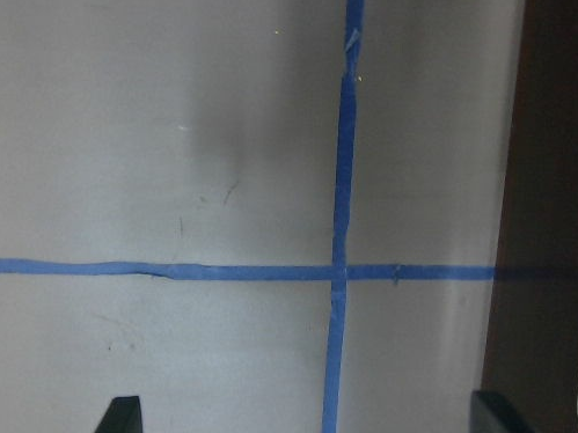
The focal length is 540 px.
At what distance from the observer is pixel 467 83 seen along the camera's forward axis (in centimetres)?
33.0

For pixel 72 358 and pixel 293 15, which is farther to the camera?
pixel 72 358

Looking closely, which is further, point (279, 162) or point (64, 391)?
point (64, 391)

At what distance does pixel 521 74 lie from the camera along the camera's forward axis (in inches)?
12.87

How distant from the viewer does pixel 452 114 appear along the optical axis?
0.333m

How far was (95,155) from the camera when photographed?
1.051ft

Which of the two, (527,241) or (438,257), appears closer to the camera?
(527,241)

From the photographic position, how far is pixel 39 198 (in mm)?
323

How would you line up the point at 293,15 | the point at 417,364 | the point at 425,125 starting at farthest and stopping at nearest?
the point at 417,364
the point at 425,125
the point at 293,15

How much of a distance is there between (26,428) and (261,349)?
0.170 m

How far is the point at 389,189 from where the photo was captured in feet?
1.119

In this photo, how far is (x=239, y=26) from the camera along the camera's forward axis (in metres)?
0.311

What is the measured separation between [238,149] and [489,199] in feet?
0.532

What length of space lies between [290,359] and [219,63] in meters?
0.197

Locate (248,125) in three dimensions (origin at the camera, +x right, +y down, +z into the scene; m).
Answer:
(-0.025, -0.055, 0.324)

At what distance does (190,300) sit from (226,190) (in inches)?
3.01

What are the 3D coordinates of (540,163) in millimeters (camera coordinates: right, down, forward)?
(141, -30, 310)

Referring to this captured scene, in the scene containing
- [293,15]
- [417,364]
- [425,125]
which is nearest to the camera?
[293,15]

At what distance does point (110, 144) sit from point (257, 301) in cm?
13.6

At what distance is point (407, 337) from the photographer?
14.40 inches

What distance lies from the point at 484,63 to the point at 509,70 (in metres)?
0.016

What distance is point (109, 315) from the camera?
34.4cm

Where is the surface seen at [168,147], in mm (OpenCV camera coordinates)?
(-73, -42, 323)
